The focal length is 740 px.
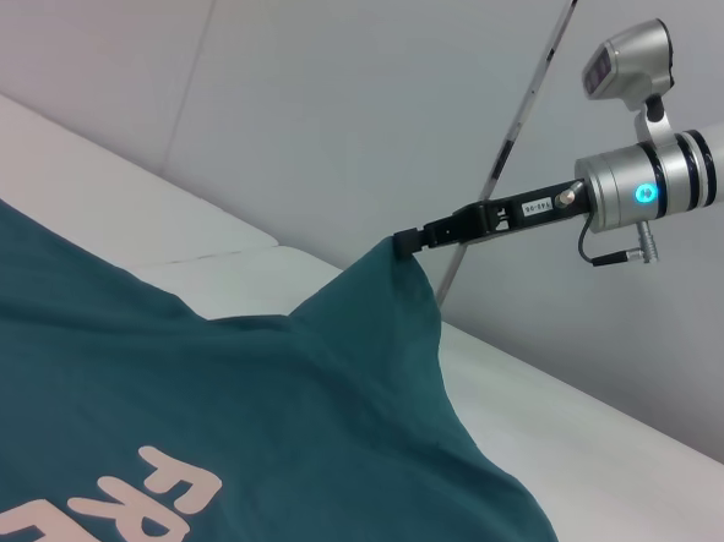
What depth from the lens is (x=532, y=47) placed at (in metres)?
0.735

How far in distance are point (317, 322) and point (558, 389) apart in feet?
1.003

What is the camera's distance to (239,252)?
2.484 feet

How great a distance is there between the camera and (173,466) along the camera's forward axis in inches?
14.85

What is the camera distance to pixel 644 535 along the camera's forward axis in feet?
1.671

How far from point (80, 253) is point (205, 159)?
354 mm

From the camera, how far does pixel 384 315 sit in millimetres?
541

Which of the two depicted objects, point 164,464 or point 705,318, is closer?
point 164,464

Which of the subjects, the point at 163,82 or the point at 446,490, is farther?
the point at 163,82

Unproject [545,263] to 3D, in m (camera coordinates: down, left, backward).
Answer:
(-0.007, -0.187, -0.765)

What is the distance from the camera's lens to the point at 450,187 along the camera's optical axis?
0.791 meters

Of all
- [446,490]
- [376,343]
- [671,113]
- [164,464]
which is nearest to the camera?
[164,464]

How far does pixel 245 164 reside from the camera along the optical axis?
0.885 m

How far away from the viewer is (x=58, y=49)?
960mm

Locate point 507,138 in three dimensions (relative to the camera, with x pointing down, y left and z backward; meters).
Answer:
(-0.134, -0.147, -0.759)

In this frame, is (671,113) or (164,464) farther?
(671,113)

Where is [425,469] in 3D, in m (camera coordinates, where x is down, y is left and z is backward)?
(0.121, -0.039, -0.454)

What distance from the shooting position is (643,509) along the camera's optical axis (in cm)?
54.7

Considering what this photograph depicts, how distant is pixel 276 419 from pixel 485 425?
20.3 cm

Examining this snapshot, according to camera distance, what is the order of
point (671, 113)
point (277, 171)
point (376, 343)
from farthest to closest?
point (277, 171), point (671, 113), point (376, 343)

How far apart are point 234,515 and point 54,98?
2.568ft

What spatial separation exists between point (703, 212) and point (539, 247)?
0.152 metres

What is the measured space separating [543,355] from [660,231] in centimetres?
17.0
